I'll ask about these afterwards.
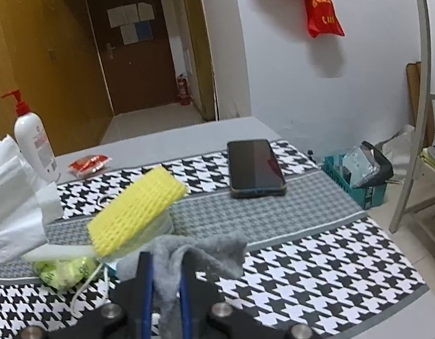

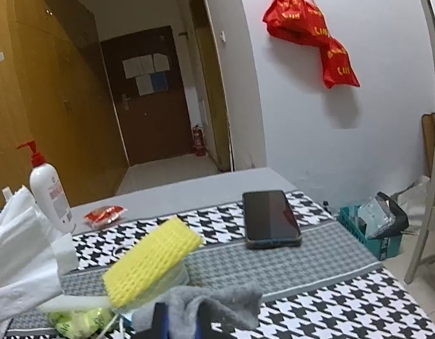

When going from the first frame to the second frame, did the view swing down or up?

Up

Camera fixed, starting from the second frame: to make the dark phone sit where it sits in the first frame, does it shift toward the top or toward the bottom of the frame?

Toward the top

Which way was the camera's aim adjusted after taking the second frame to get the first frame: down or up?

Down

